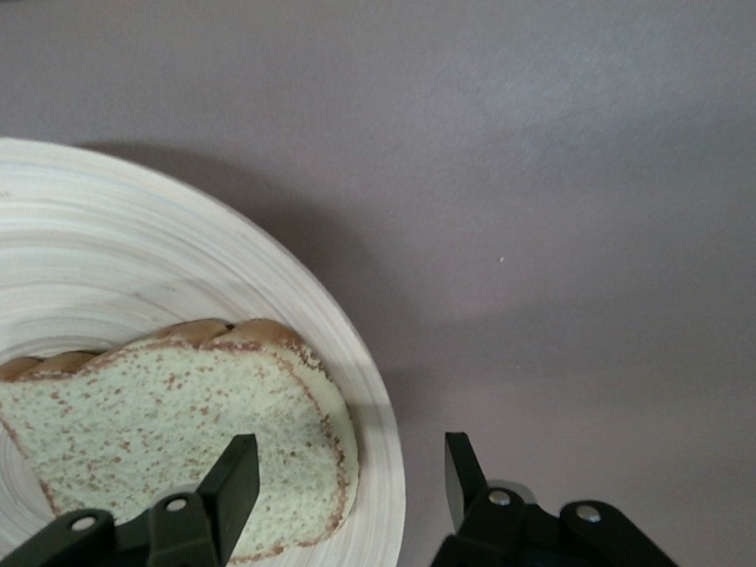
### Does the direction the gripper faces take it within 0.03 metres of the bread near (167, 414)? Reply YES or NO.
NO

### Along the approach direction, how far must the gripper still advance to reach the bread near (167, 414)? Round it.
Around 2 centimetres forward.

